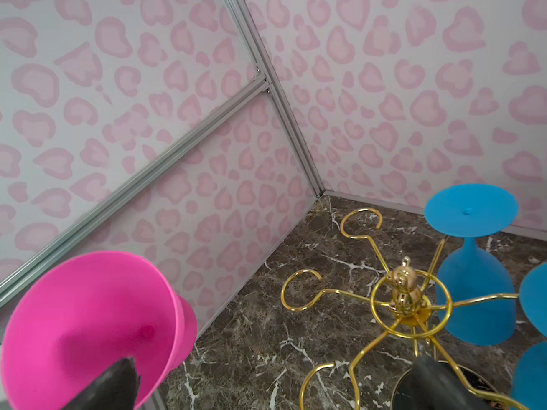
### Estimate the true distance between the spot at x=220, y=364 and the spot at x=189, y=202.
about 0.385 meters

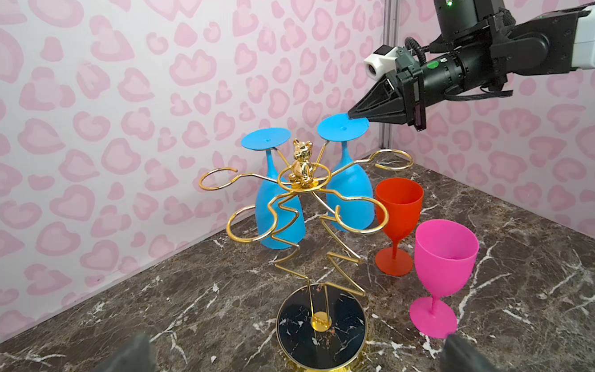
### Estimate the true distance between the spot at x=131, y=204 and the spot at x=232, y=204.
about 0.246 meters

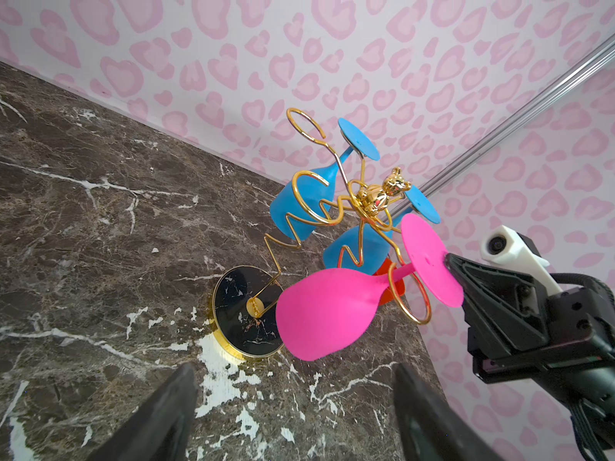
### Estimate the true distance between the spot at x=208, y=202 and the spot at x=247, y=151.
about 0.212 meters

